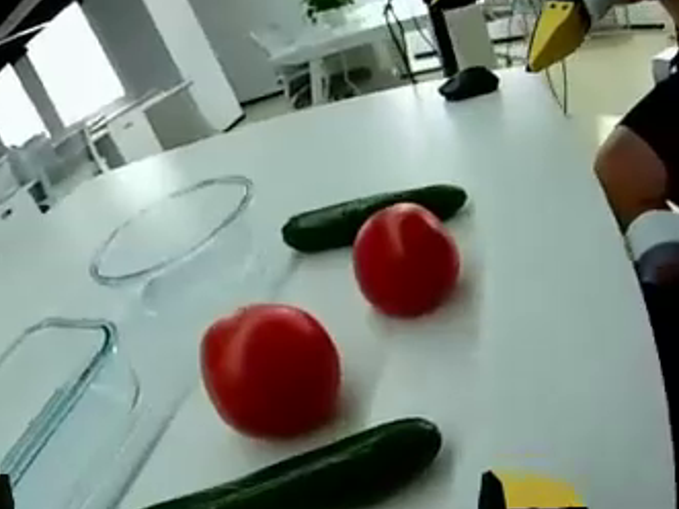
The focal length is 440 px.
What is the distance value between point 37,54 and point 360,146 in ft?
19.532

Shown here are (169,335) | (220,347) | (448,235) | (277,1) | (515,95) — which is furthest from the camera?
(277,1)

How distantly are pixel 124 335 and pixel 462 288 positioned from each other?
11.38 inches

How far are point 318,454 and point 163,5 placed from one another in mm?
4349

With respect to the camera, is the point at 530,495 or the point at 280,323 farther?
the point at 280,323

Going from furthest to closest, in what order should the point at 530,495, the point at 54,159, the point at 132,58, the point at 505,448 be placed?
the point at 132,58 → the point at 54,159 → the point at 505,448 → the point at 530,495

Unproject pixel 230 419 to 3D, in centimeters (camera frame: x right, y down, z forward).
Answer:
(-5.0, 8.0, 19.5)

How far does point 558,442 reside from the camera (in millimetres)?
169

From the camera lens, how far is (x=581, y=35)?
21.3cm

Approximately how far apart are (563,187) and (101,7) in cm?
454.1

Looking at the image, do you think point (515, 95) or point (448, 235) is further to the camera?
point (515, 95)

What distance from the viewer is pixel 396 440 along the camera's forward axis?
0.173 meters

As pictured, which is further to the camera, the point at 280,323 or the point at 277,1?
the point at 277,1

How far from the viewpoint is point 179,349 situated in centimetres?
31.2

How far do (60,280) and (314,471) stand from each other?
21.03 inches

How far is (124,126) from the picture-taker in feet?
8.913

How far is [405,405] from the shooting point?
217mm

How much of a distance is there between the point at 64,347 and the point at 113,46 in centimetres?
442.8

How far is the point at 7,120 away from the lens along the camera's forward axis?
15.002 ft

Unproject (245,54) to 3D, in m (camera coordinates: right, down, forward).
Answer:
(-0.989, -2.308, 4.532)

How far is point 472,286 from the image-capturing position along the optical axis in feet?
0.905

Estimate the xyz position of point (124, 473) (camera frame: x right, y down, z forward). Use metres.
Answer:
(-0.128, 0.138, 0.221)

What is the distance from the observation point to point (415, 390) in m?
0.223
